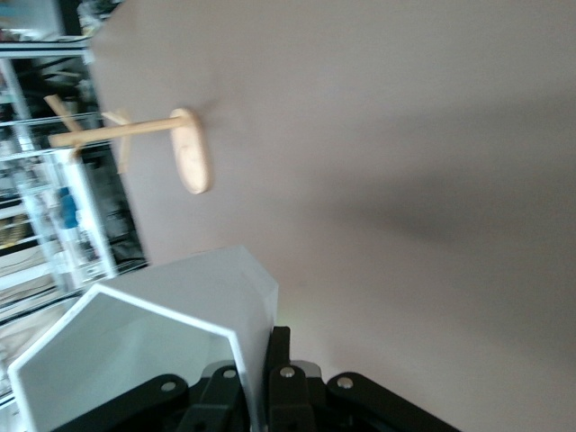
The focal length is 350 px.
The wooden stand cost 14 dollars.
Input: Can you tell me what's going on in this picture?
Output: A black robot gripper is at a white, angular, open-ended object on a plain surface, with a small wooden stand nearby and a metal frame with equipment at the left.
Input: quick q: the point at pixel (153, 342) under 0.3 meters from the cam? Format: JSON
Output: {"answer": true}
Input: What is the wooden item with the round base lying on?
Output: A plain greyish-beige surface
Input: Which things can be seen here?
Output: A wooden stand with a round base, a white angular hollow object, black gripper fingers, and a metal frame with equipment behind.
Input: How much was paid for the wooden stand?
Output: 14 dollars
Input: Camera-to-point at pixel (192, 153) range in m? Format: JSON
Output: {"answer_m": 0.915}
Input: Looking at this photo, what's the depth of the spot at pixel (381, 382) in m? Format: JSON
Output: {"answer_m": 0.623}
